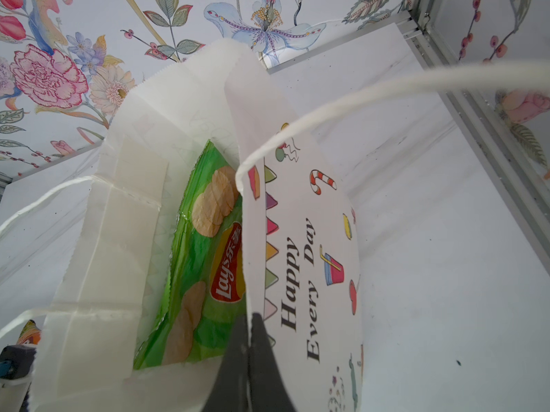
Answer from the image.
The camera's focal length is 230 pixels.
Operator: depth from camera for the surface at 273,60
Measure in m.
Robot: Maybe 0.503m.
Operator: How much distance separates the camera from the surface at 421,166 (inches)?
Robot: About 14.0in.
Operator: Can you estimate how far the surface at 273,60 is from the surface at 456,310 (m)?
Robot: It comes to 0.507m.
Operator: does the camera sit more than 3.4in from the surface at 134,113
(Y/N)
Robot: Y
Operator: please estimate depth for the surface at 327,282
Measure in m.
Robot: I'd say 0.163m.
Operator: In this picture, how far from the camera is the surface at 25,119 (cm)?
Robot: Approximately 48.9cm.
